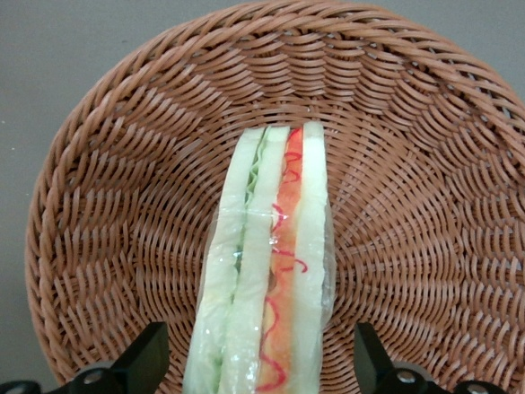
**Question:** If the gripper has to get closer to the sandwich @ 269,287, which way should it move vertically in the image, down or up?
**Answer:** Up.

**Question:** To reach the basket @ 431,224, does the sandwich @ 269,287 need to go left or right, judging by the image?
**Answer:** Right.

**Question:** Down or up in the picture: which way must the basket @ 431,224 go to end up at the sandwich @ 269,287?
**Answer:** Down.

